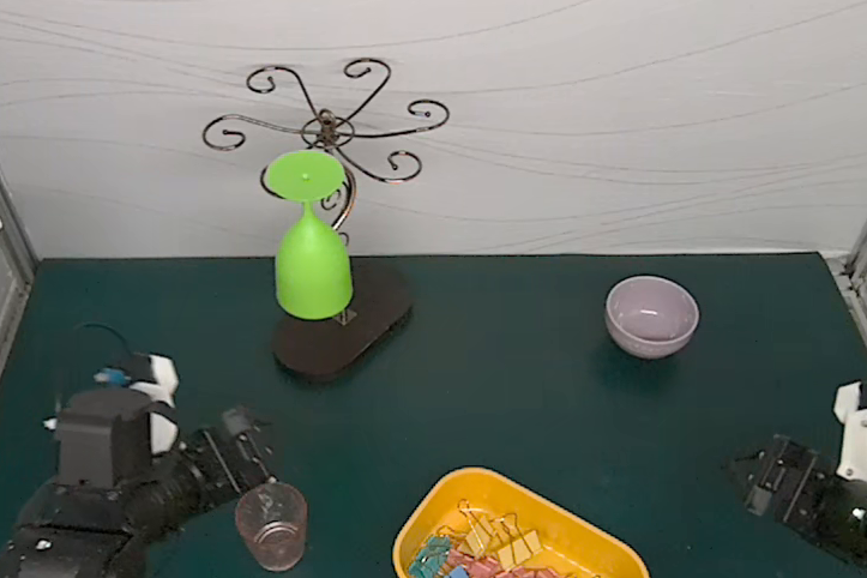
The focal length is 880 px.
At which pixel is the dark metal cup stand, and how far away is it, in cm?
(383, 302), 118.3 cm
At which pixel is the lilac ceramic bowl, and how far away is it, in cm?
(648, 314), 114.5 cm
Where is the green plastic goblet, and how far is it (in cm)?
(314, 259), 91.4 cm
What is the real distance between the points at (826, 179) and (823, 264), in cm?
14.8
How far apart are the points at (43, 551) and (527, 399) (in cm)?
69.1
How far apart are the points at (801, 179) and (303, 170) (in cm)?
71.0
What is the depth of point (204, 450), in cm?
71.0
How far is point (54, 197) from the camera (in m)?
1.17
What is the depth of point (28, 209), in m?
1.18
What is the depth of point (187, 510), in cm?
69.6
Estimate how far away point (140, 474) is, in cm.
63.3
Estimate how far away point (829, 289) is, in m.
1.25
